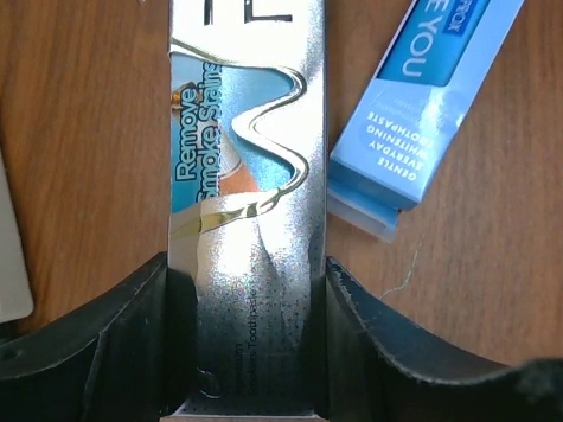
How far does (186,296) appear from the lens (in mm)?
124

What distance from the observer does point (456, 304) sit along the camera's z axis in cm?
19.0

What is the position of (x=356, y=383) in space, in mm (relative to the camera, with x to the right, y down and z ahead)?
(14, 32, 88)

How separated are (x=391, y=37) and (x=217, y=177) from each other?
4.76 inches

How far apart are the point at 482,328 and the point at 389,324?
0.118 metres

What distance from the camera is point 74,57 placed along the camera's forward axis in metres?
0.211

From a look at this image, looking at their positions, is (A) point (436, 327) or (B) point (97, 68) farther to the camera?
(B) point (97, 68)

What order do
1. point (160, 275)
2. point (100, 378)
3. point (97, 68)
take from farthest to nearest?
point (97, 68)
point (160, 275)
point (100, 378)

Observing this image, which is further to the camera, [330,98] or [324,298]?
[330,98]

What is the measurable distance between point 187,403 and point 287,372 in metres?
0.027

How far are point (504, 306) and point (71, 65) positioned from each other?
21.8cm

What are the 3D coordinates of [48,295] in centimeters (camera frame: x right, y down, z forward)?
(-10.2, 3.7, 20.1)

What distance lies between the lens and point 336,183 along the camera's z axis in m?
0.184

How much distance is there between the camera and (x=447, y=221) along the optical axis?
0.635 feet

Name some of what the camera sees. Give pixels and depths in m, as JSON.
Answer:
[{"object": "silver carton", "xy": [248, 139], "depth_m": 0.128}, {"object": "blue carton", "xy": [443, 56], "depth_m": 0.171}]

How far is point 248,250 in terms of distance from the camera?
0.411 ft

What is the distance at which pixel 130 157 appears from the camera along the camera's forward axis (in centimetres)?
20.5

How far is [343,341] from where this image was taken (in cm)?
10.0
